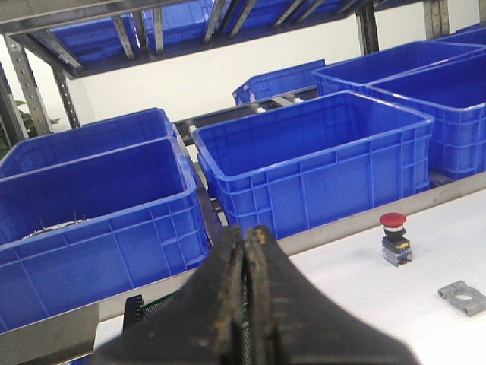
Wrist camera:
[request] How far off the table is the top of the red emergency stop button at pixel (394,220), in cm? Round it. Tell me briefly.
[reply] Its top is 8 centimeters up.
